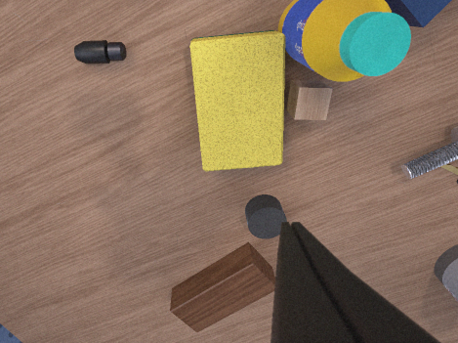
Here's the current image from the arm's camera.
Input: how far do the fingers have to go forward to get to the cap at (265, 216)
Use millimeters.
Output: Around 161 millimetres to go.
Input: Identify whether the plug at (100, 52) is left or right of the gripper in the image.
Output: Left, judging by the image.
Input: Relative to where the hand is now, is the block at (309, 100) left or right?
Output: Right, that's it.
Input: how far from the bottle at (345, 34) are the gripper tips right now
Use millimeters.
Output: 111 millimetres from the fingertips.
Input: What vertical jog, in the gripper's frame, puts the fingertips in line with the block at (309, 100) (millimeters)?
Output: Around 7 millimetres up, I think.
